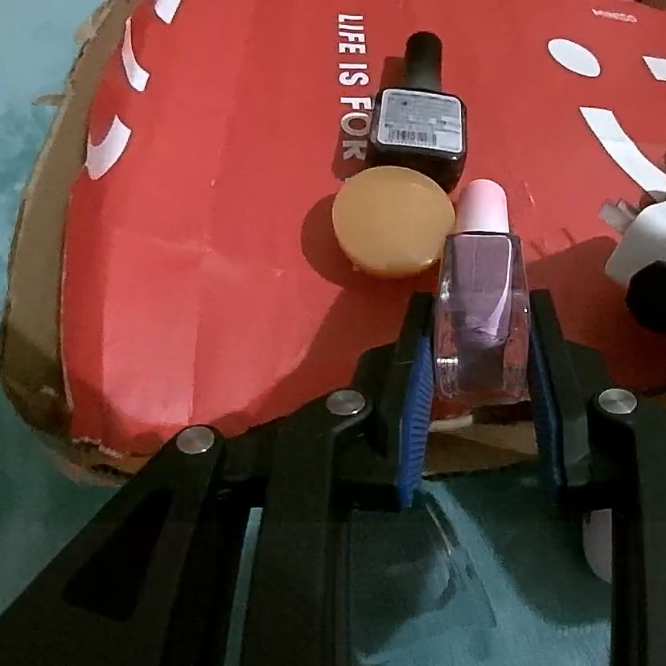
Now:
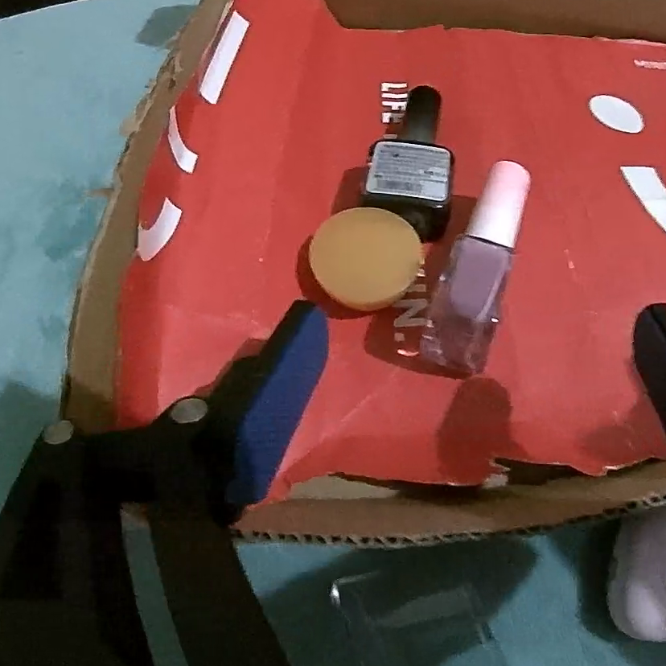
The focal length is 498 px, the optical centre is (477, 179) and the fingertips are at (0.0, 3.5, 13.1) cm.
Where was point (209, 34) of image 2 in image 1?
out of view
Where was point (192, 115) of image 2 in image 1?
[145, 33]
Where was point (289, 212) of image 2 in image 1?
[243, 137]
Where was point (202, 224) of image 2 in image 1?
[152, 144]
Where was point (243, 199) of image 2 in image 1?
[195, 122]
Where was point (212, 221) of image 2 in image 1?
[163, 142]
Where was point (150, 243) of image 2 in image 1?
[98, 160]
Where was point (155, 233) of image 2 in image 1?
[104, 151]
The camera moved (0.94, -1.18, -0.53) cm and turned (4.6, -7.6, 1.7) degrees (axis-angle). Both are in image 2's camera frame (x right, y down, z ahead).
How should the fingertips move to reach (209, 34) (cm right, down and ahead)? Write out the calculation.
In image 1: out of view, so can't triangulate
Estimated depth ~ 16.6 cm
Right of the camera ~ -10.3 cm
Down from the camera ~ -5.6 cm
Offset = (right, down, depth) - fingertips = (-10.3, -5.6, 16.6) - (0.0, 3.5, 13.1) = (-10.3, -9.1, 3.5) cm
If I closed now, would that point be between the fingertips? no
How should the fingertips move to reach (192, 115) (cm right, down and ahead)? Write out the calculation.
In image 1: (145, 33)
Lens distortion: too large to triangulate
Estimated depth ~ 16.1 cm
Right of the camera ~ -10.5 cm
Down from the camera ~ -2.4 cm
Offset = (right, down, depth) - fingertips = (-10.5, -2.4, 16.1) - (0.0, 3.5, 13.1) = (-10.5, -5.9, 3.0) cm
If I closed now, would that point be between the fingertips? no
